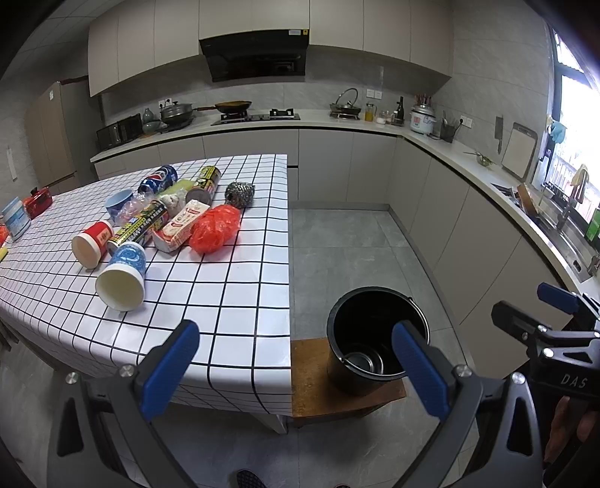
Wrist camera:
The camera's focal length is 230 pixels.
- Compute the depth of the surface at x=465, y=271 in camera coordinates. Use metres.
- 1.019 m.
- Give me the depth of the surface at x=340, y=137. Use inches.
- 63.7 in.
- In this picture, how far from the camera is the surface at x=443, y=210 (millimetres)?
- 1200 mm.
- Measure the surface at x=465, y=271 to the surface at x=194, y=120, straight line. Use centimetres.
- 263.9 cm.
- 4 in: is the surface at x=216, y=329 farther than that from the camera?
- Yes.
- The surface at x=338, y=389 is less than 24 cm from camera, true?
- No.
